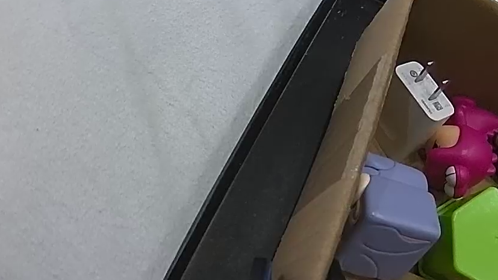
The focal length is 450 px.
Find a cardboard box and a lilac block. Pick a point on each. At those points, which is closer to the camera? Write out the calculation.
Cardboard box: at (494, 58), depth: about 23.8 cm
Lilac block: at (394, 229), depth: about 18.2 cm
Compare the depths: 18.2 < 23.8
Closer to the camera: lilac block
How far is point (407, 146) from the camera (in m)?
0.24
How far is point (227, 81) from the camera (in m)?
0.25
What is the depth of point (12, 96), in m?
0.21
